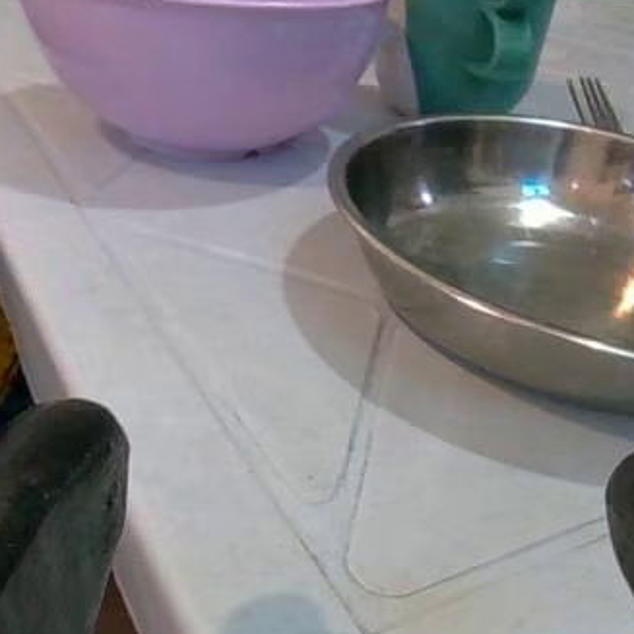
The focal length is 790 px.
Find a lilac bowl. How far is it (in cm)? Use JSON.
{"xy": [216, 51], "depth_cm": 25.0}
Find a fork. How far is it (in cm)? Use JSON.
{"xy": [586, 90], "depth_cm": 44.5}
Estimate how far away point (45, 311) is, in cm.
21.7
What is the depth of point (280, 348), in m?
0.21
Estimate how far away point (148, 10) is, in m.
0.24
